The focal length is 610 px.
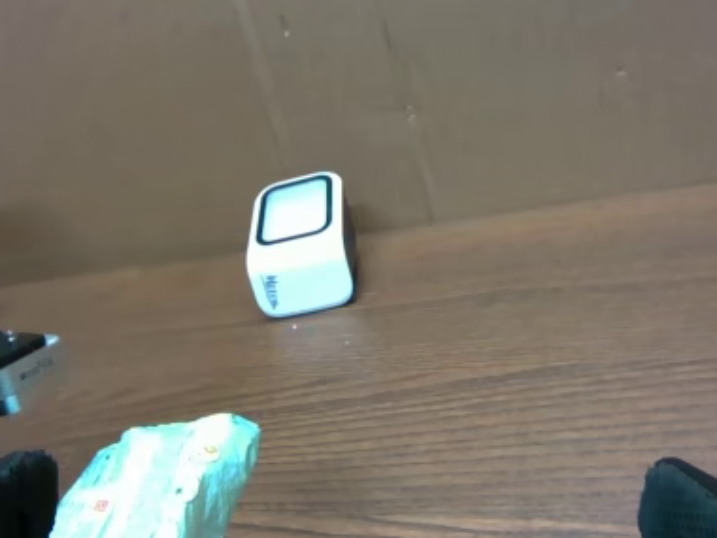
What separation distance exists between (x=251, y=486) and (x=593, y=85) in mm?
438

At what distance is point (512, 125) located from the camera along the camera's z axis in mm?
580

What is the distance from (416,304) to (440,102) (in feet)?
0.683

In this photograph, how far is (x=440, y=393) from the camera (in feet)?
1.310

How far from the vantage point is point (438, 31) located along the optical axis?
1.827 ft

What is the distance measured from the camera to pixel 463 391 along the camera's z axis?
15.54 inches

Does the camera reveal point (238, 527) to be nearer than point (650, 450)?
No

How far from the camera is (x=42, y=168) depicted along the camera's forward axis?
0.771 metres

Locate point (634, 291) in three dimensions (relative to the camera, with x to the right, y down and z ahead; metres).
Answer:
(0.198, 0.016, 0.441)

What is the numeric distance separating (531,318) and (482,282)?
0.238ft

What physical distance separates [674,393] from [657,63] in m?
0.313

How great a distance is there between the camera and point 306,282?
0.529 meters

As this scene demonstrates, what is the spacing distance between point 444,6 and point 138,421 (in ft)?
1.432

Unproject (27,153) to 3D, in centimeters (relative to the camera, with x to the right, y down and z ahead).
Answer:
(-42.0, -14.6, 76.6)

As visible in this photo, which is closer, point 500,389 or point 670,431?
point 670,431

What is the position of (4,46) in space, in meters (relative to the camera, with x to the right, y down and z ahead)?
(-0.410, -0.258, 0.697)

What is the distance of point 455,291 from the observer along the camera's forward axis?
0.510 meters

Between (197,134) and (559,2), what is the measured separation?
1.299 ft

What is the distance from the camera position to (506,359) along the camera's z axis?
413 millimetres

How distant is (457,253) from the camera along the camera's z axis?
570mm

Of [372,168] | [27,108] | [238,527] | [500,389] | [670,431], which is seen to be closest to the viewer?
[670,431]

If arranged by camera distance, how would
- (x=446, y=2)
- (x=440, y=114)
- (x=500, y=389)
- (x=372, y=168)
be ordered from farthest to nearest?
1. (x=372, y=168)
2. (x=440, y=114)
3. (x=446, y=2)
4. (x=500, y=389)

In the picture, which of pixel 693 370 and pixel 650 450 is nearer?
pixel 650 450
